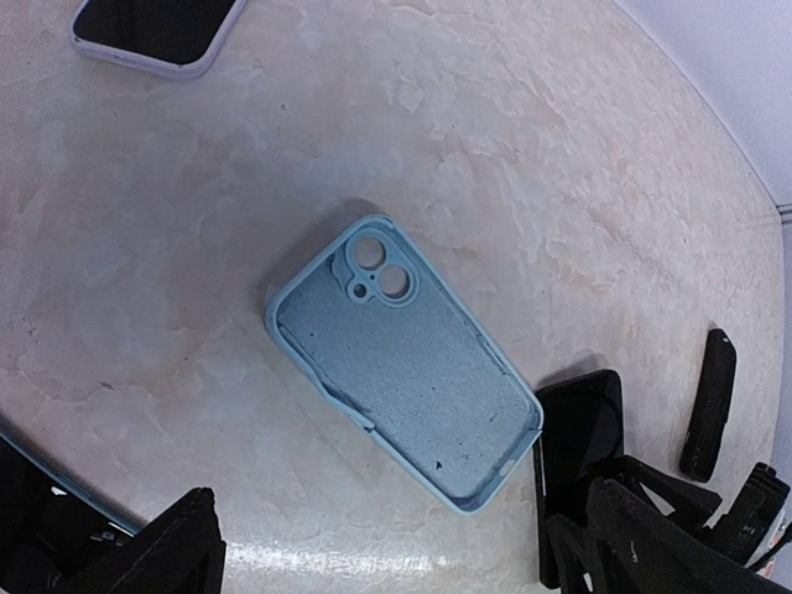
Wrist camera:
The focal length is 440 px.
[request] How far must the jaws travel forward to reach the level of the black phone case at pixel (715, 383)?
[reply] 215mm
[request] Which way is the black phone case at pixel (715, 383) from the gripper, left or right?
[reply] Right
